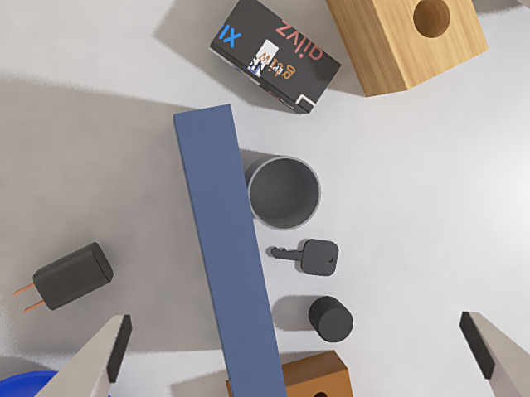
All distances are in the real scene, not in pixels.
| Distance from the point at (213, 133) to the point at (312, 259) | 15.1 centimeters |
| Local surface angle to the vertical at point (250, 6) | 90° |
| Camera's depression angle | 77° |
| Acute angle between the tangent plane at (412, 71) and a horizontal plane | 0° |
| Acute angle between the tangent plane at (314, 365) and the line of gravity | 0° |
